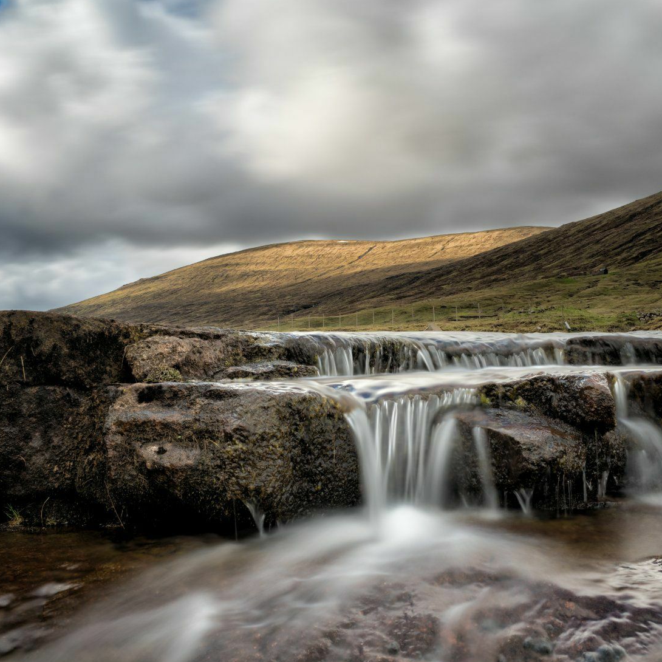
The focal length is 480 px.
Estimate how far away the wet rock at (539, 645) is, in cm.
332.2
